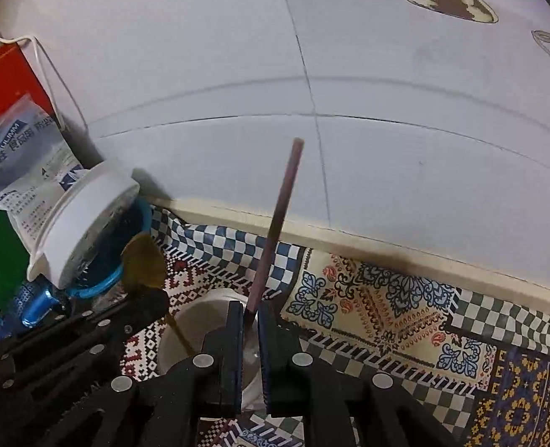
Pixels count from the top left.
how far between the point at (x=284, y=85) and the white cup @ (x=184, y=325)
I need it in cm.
~19.8 cm

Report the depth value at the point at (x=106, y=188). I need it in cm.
~24.5 cm

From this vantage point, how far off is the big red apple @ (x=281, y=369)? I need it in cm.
I can't answer that: there isn't a big red apple in the photo.

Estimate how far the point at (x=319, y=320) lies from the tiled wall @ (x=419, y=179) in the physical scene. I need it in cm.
~16.5 cm

